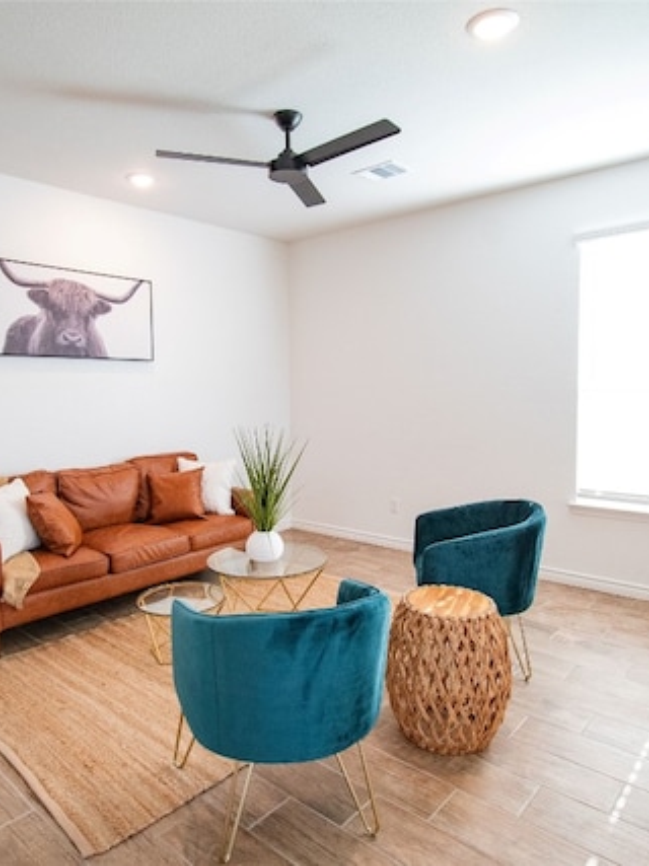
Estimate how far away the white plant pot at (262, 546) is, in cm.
314.3
